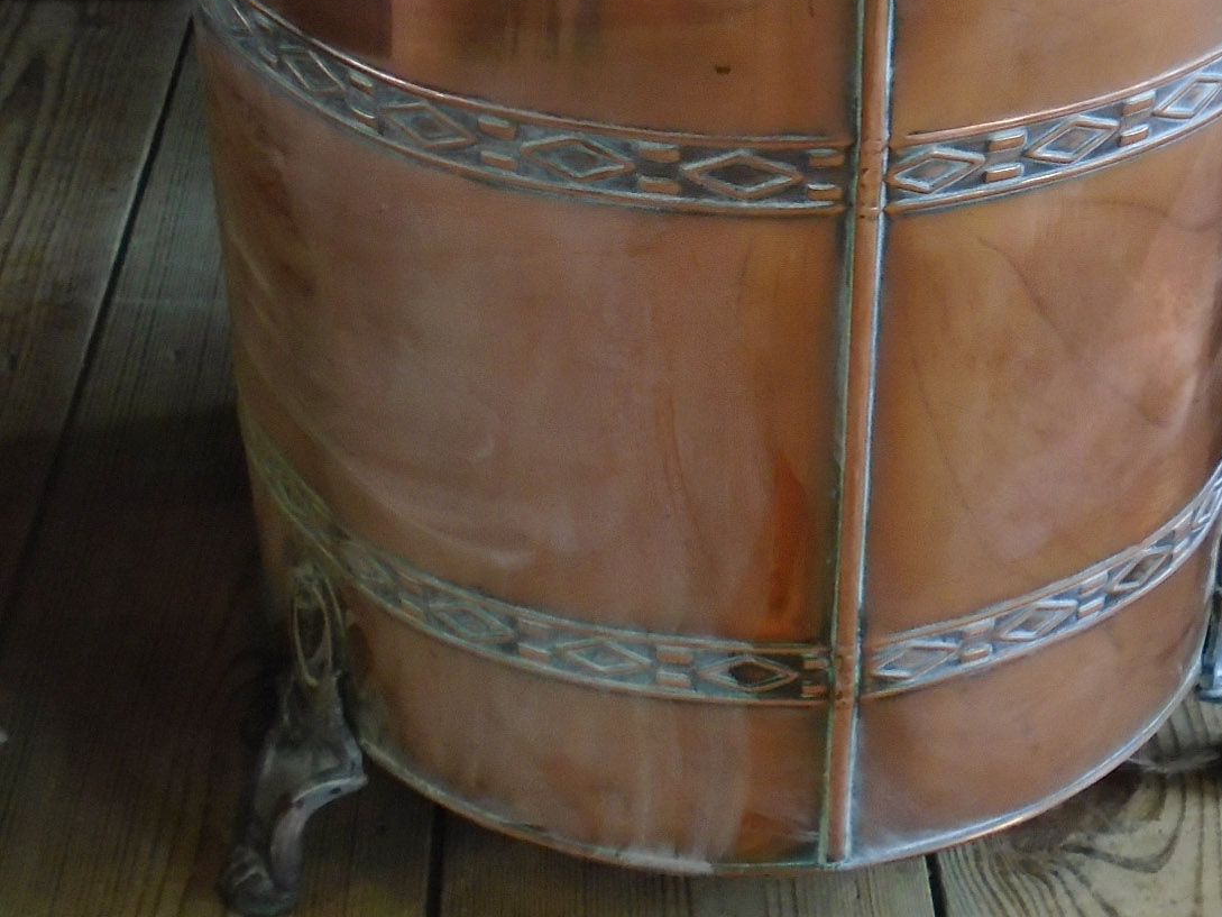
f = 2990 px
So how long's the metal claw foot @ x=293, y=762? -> Approx. 11.5 cm
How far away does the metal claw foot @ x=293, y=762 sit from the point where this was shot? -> Approx. 99.9 cm
